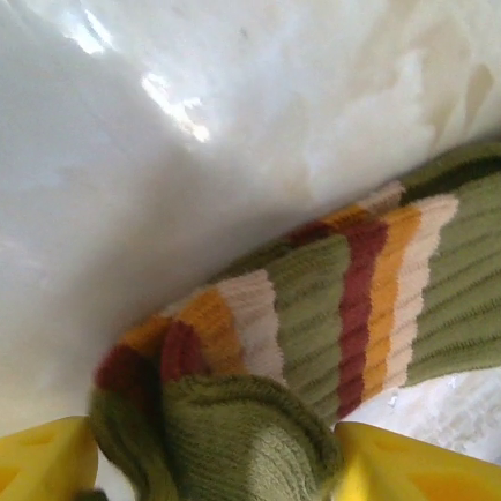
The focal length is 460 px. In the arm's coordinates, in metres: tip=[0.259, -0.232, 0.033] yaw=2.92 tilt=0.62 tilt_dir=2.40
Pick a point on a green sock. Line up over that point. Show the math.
Green sock: at (449, 274)
Going straight down, the gripper lands at: (214, 442)
Error right in the picture ≈ 0.081 m
Error up in the picture ≈ 0.004 m
Picture right, in the arm's axes = (cos(yaw), sin(yaw)) = (cos(2.92), sin(2.92)) = (-0.976, 0.220)
Picture up, in the arm's axes = (-sin(yaw), cos(yaw)) = (-0.220, -0.976)
Move = error right × picture right + error up × picture up = 0.081 × (-0.976, 0.220) + 0.004 × (-0.220, -0.976) = (-0.080, 0.014) m
New position = tip + move = (0.259, -0.232) + (-0.080, 0.014) = (0.179, -0.218) m
Length of the move = √((-0.080)² + 0.014²) = 0.081 m
Lined up before the move (within 0.02 m)? 0.081 ≥ 0.02, so no
